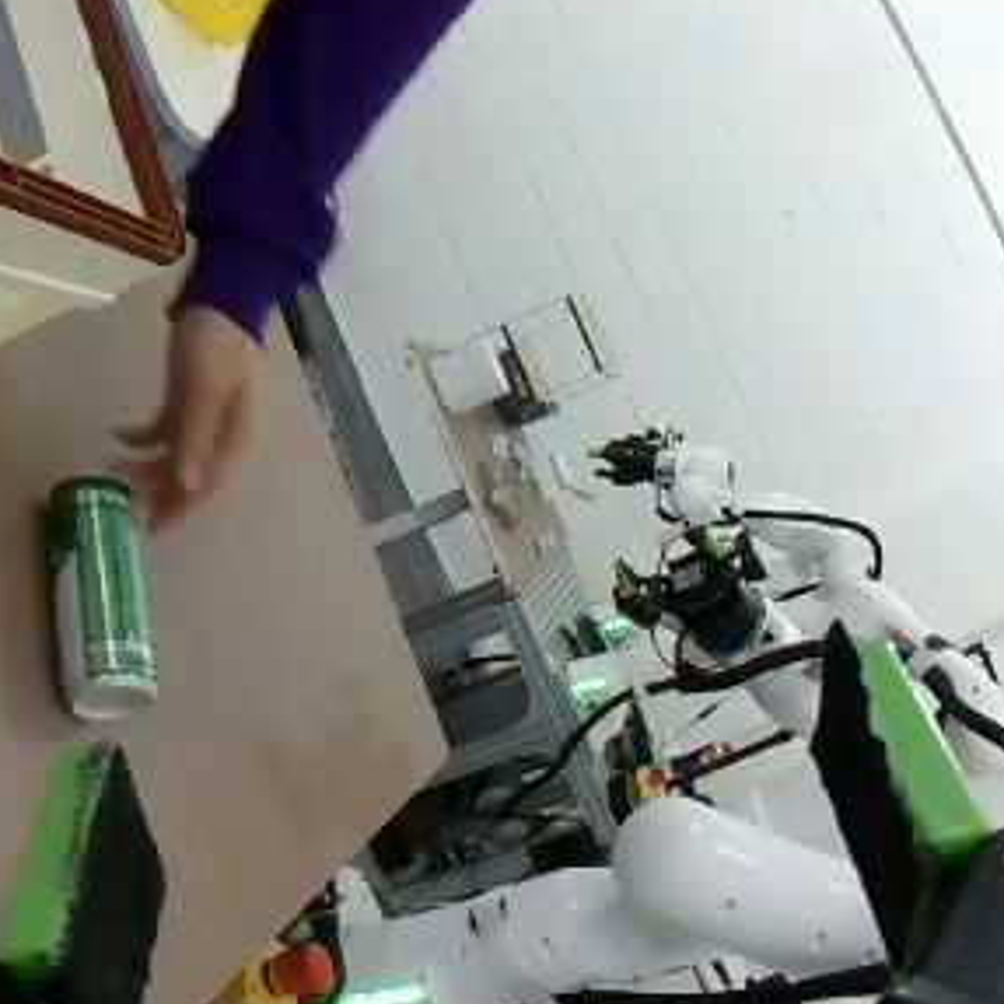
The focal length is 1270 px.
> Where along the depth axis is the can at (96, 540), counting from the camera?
The camera is 0.671 metres from the can at (96, 540).
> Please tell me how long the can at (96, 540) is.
It measures roughly 0.136 metres.
